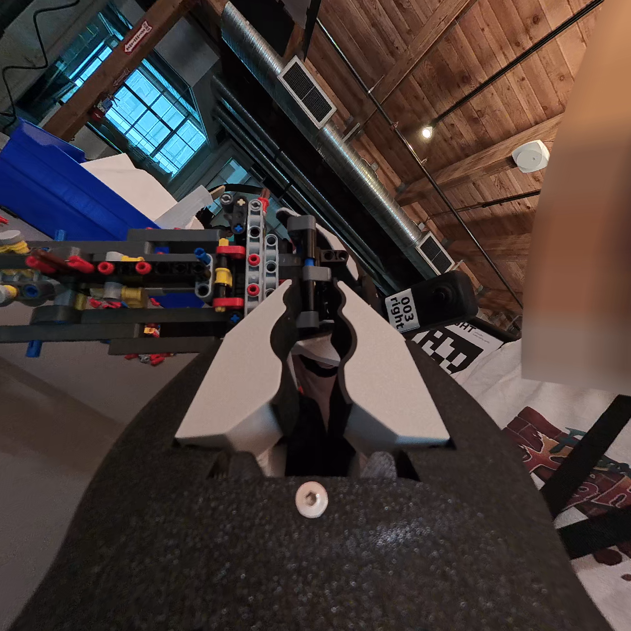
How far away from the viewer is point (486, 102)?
2.53m

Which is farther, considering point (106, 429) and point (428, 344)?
point (428, 344)

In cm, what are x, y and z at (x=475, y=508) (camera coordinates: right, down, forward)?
(3.1, 3.8, 5.2)

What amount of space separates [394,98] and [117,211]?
12.802ft

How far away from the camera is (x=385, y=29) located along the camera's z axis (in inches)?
102.36

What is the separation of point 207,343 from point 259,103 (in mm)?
6026

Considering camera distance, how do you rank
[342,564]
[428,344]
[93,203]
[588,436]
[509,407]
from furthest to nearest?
[428,344]
[93,203]
[509,407]
[588,436]
[342,564]

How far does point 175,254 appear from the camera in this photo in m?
0.14

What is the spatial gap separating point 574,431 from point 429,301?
0.600 feet

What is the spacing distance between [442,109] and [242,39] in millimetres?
2335

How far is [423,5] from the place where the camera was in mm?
2247

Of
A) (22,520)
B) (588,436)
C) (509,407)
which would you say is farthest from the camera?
(509,407)

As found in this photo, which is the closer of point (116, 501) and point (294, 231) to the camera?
point (116, 501)

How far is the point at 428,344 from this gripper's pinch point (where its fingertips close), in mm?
711

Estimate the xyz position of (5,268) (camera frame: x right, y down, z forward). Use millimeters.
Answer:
(-151, -23, 129)

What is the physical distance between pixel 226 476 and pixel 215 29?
5795mm

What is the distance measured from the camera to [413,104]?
9.994 feet

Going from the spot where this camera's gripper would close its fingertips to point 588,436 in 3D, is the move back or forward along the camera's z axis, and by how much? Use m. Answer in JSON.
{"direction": "forward", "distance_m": 0.081}

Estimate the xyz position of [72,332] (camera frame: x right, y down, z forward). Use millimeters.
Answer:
(-123, 9, 134)

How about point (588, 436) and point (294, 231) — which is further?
point (588, 436)

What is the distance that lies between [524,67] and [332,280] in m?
3.29

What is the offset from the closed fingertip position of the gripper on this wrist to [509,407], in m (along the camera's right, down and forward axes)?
(0.221, 0.119, 0.149)

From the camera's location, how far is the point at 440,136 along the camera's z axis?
3.16 meters

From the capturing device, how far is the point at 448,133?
3068 mm

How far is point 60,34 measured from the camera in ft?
12.71

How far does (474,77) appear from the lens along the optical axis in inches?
95.73

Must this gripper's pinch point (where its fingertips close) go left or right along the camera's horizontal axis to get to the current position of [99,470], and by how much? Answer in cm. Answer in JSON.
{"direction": "left", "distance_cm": 4.7}
